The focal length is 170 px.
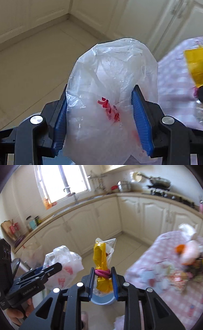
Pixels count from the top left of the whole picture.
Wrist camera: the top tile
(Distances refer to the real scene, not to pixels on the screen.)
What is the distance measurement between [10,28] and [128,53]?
3.554ft

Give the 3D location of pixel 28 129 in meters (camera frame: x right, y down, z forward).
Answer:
(-0.035, 0.025, 0.074)

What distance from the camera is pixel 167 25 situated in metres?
0.963

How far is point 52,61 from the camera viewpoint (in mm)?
1107

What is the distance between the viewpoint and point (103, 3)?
1.136 meters

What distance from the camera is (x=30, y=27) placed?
1108 millimetres

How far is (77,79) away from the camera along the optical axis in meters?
0.104

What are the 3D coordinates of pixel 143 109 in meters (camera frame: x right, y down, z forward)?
(0.024, 0.016, 0.093)

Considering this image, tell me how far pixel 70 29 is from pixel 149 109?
1.383 metres

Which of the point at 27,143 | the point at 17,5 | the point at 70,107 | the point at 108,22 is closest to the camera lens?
the point at 27,143

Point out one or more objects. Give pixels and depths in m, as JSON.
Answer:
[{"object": "tiled floor", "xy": [15, 66], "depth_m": 0.990}]

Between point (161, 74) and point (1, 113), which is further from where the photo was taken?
point (1, 113)

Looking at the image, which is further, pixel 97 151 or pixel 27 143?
pixel 97 151

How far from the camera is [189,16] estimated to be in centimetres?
84.2

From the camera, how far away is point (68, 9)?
1341mm

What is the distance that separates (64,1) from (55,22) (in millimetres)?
204

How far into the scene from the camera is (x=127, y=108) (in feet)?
0.363

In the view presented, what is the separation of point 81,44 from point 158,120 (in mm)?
1262
